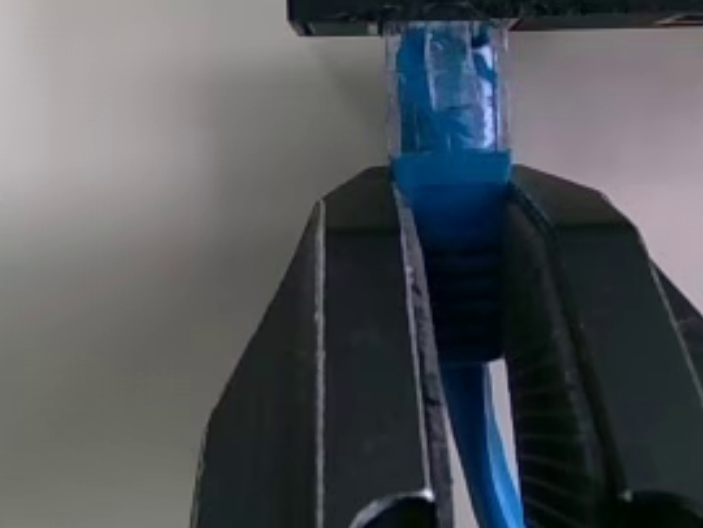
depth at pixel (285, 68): 0.10 meters.
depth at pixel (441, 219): 0.09 meters.
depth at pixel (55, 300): 0.11 meters.
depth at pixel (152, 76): 0.11 meters.
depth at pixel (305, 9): 0.08 meters.
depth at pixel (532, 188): 0.09 meters.
